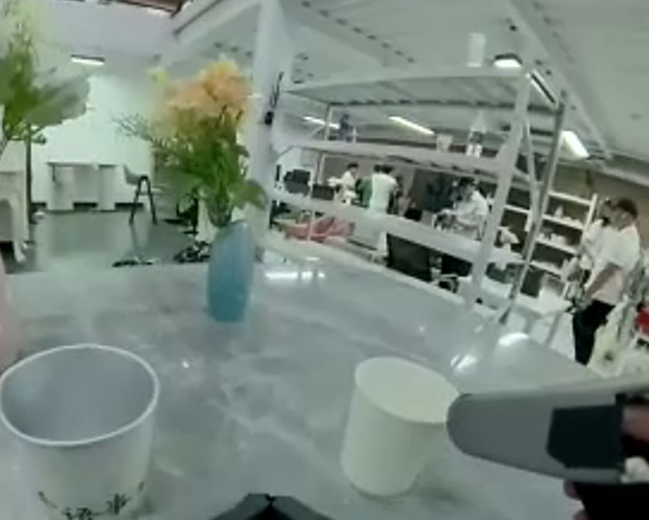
How far from the camera would you say pixel column 523, row 170 is? Answer: 1.78 m
Which is nearer to us in this shot, pixel column 361, row 3 or pixel column 266, row 432? Answer: Pixel column 266, row 432
depth of pixel column 256, row 161 Answer: 2.94 m
hey which is further back, pixel column 371, row 437 or pixel column 471, row 46 Answer: Pixel column 471, row 46
What's the spatial distance between pixel column 266, row 432 and pixel column 371, row 437? Answer: 0.09 m
What's the length of the vector from pixel column 523, row 170 to pixel column 361, row 3? Answer: 2.38 m
Given 0.08 m, is pixel column 132, row 485 nearer the camera than that? Return a boolean. Answer: False
